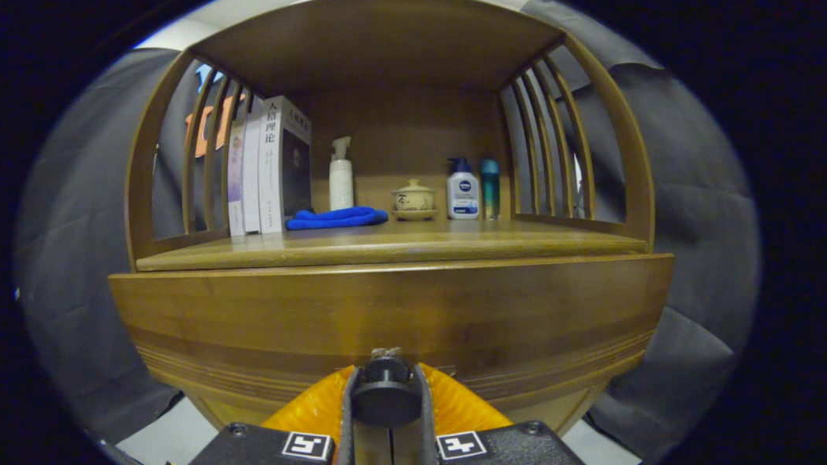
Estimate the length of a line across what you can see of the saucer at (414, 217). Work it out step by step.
Real size ≈ 6.9 cm
Edge pixels: (395, 215), (434, 214)
Size in the image = √((434 − 395)² + (215 − 214)²) = 39 px
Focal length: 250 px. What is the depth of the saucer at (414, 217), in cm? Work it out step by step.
Depth = focal length × real size ÷ size in the image = 250 × 6.9 ÷ 39 = 44.2 cm
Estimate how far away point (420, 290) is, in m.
0.15
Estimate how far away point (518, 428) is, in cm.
6.0
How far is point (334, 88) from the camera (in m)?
0.41
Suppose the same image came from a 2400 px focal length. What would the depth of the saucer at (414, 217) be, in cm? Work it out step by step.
Depth = focal length × real size ÷ size in the image = 2400 × 6.9 ÷ 39 = 424.6 cm
